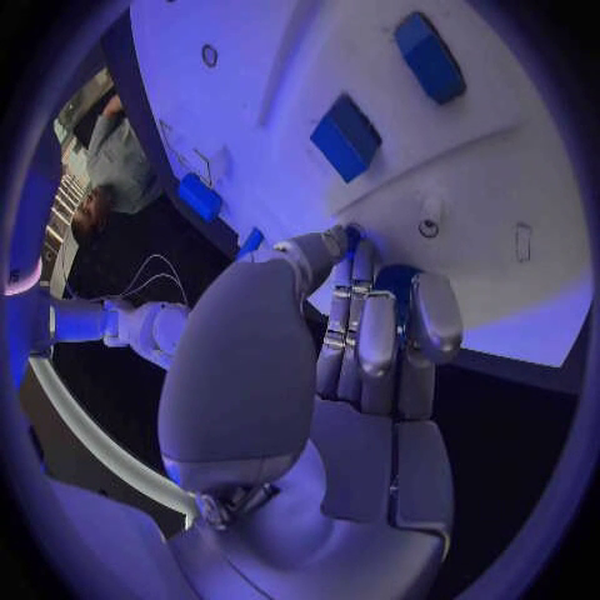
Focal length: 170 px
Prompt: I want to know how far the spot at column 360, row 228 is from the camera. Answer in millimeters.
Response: 109 mm

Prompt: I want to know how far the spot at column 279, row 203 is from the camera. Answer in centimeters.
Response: 14.0 cm

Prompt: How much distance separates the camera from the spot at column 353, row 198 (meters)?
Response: 0.089 m

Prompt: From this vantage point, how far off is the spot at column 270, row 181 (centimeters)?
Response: 12.3 cm

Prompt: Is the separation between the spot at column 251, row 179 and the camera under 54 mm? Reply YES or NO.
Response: NO

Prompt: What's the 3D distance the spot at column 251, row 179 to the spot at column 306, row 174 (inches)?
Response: 2.6 in

